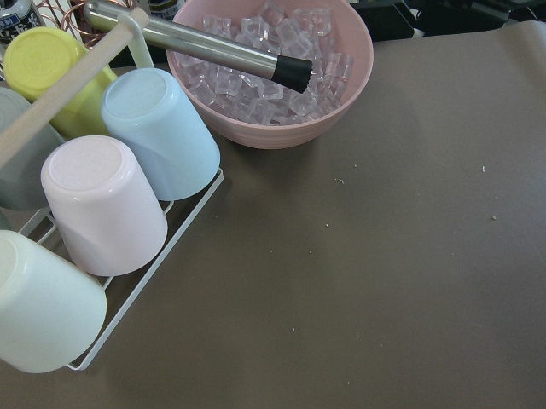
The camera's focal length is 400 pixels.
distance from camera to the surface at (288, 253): 39.7 cm
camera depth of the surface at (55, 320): 23.8 cm
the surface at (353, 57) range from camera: 41.4 cm
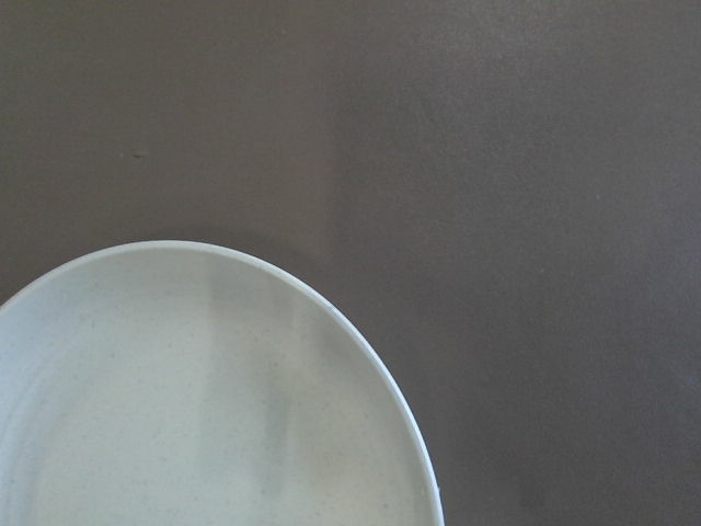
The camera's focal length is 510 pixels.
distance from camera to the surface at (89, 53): 24.2 cm
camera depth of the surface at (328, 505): 18.3 cm
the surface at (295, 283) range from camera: 17.6 cm
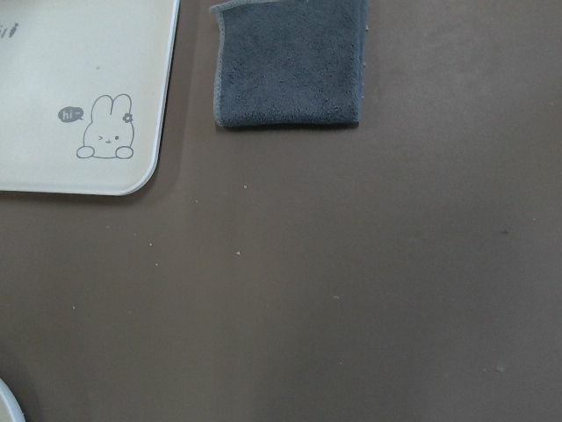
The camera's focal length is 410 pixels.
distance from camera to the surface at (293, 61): 34.4 cm
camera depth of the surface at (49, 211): 38.3 cm
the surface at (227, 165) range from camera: 35.1 cm
